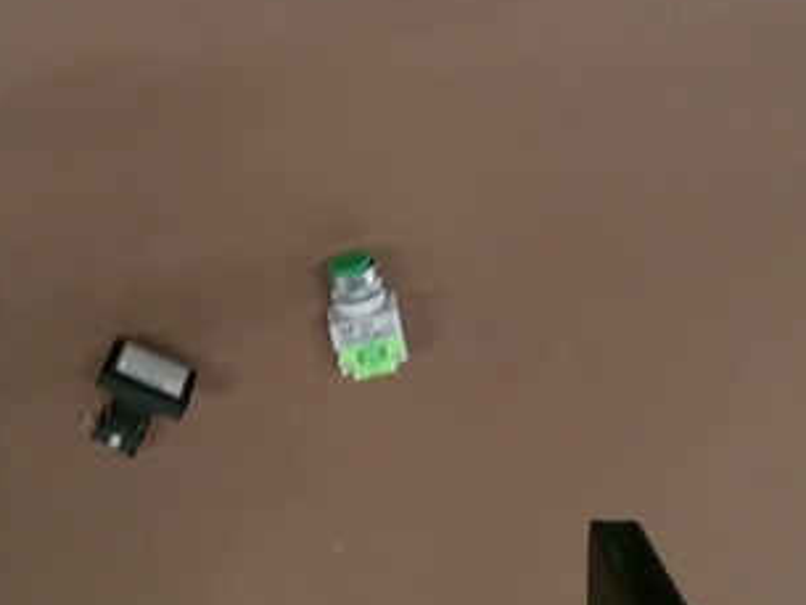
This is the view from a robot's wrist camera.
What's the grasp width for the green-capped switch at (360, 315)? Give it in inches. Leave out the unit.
1.5

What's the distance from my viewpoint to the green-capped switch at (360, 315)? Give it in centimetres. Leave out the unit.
54.7

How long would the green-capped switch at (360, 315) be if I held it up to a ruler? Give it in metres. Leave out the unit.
0.068

